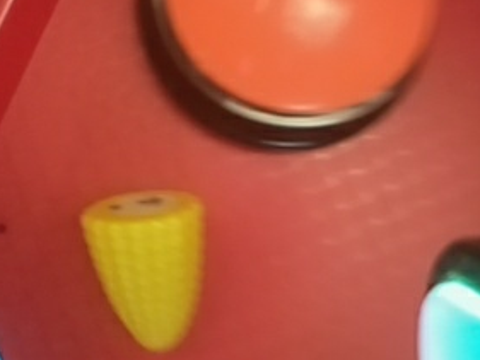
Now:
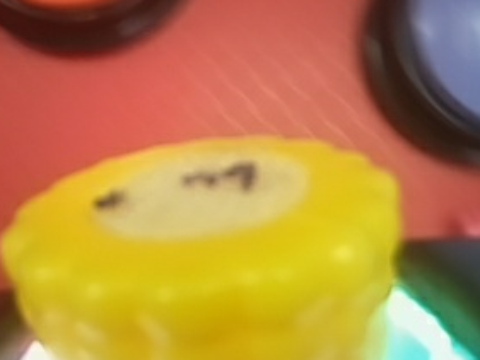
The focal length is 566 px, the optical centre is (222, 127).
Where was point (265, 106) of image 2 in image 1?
[410, 270]
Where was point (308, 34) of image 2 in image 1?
out of view
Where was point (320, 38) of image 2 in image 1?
out of view
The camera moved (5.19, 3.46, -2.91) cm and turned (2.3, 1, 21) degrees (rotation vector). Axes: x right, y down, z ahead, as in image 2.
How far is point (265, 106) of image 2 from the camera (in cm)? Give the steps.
In image 1: (410, 270)
Lens distortion: small
Without the rotation = (410, 270) rotated by (-2.3, -1, -21) degrees = (444, 217)
Disparity in x = 444 - 265 = 179 px
Pixels from centre = 444 - 222 = 222 px
Depth = (focal length · move right - pixels from centre · move ahead) / disparity = (566 · 5.19 - 222 · (-2.91)) / 179 = (2937.54 - (-646.02)) / 179 = 3583.56 / 179 = 20.0 cm
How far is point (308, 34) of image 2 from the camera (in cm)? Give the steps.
In image 1: out of view, so can't triangulate
Depth ≈ 20.1 cm
